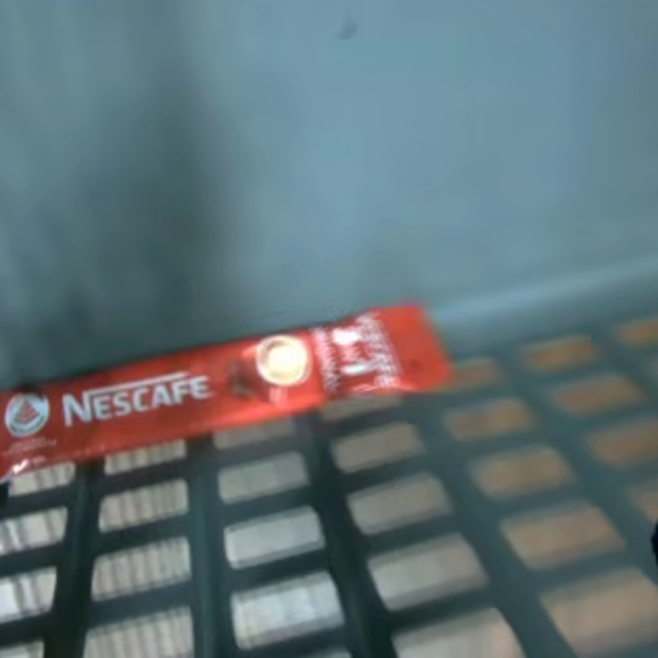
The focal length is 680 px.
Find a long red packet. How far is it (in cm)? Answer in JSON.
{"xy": [182, 395], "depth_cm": 21.9}
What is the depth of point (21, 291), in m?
0.217
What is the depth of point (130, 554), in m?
0.182
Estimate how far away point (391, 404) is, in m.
0.216
